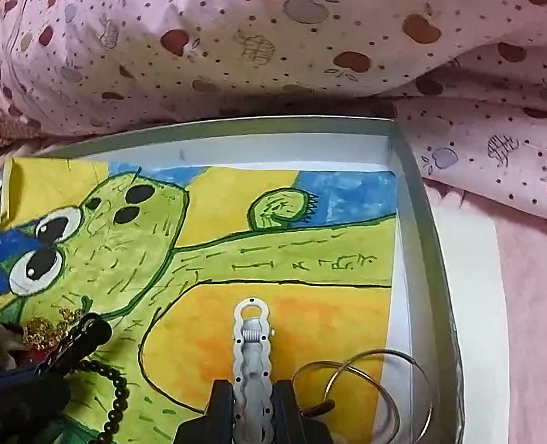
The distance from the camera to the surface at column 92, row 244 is 22.1 cm.
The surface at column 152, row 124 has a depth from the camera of 30.2 cm.
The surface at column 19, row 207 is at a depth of 27.0 cm.
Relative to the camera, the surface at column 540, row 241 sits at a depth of 18.1 cm.
